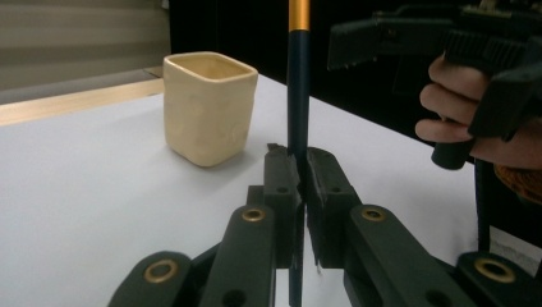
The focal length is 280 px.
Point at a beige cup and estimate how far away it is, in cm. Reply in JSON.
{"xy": [210, 81], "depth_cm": 26.5}
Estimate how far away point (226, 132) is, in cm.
31.1
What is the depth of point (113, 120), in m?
0.374
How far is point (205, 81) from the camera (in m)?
0.266
